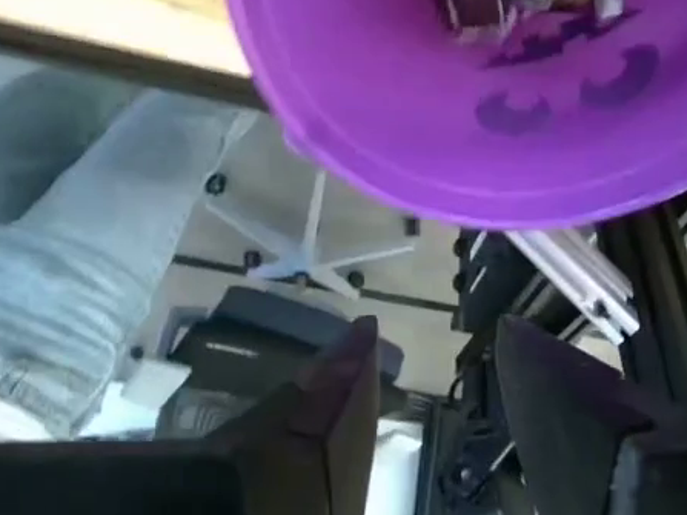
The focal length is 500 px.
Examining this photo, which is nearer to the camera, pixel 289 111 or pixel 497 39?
pixel 289 111

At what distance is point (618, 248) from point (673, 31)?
0.380 feet

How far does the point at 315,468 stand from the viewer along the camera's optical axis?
0.179 ft

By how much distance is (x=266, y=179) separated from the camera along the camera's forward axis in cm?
155.9

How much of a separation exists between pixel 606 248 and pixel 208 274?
5.902ft

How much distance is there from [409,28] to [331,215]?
4.752ft

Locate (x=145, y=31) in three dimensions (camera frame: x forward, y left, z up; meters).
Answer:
(0.265, 0.101, 0.116)

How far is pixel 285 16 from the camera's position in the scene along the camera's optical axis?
0.135 m

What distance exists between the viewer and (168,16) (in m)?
0.255

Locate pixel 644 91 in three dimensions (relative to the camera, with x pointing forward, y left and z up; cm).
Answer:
(15.5, -10.1, 5.6)

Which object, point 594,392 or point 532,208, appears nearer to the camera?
point 594,392

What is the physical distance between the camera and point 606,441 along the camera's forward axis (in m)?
0.058

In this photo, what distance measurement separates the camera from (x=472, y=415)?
42.5 cm

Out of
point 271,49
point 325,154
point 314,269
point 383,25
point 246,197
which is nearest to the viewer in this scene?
point 271,49

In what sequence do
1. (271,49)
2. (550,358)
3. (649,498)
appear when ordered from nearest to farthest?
(649,498), (550,358), (271,49)

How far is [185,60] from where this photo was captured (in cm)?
27.5

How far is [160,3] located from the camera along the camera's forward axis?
0.250 meters

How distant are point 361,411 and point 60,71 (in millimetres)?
297

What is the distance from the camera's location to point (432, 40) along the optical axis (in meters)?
0.201

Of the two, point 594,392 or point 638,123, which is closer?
point 594,392

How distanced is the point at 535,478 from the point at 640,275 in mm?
187

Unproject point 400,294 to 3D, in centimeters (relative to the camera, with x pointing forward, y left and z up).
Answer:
(190.9, -22.4, -14.1)

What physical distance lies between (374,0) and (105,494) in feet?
0.599
